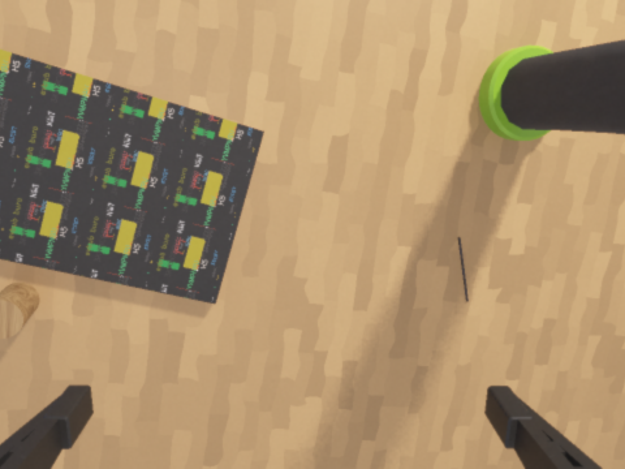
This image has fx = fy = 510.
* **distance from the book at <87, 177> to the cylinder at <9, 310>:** 0.121 m
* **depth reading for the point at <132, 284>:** 0.449 m
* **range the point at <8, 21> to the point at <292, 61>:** 0.229 m
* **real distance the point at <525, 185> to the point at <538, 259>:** 0.086 m
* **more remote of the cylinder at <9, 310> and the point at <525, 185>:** the point at <525, 185>
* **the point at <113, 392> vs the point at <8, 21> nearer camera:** the point at <8, 21>
